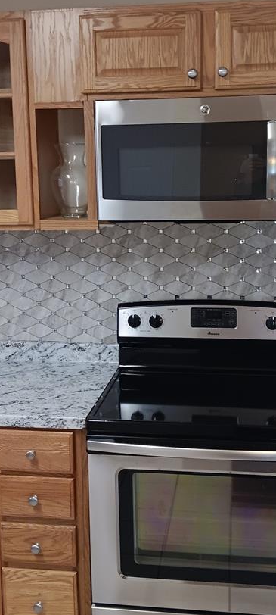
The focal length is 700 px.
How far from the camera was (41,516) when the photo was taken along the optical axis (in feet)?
7.40

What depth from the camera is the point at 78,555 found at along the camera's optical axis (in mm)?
2262

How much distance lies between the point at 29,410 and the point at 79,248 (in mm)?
721

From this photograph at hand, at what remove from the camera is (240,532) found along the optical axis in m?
2.14

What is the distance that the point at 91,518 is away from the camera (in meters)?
2.18

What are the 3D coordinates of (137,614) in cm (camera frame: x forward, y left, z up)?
(220, 0, -93)

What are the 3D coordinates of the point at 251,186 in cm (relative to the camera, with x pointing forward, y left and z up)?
(217, -36, 38)

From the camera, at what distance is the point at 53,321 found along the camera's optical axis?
2.74 metres

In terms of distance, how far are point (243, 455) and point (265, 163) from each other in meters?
0.88

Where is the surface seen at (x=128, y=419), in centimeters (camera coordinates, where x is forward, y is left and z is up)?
(212, 3, -33)

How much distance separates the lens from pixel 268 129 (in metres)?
2.13

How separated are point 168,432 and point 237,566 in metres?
0.45

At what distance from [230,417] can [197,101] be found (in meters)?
0.98

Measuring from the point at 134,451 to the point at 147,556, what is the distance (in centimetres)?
34

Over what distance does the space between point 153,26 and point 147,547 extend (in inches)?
64.0

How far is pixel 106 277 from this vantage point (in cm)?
267

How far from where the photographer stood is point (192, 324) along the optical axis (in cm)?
252

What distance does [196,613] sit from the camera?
2172 mm
